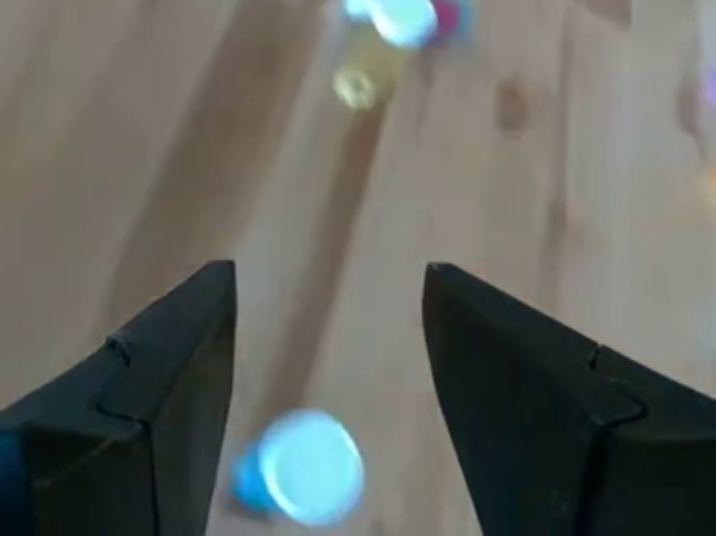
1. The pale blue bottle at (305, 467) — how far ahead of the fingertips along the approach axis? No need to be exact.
4 cm more.
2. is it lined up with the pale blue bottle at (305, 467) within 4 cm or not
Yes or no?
no
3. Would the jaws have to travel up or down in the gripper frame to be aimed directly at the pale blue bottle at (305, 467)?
Go down.
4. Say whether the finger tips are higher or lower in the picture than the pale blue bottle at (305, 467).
The finger tips are higher in the picture.
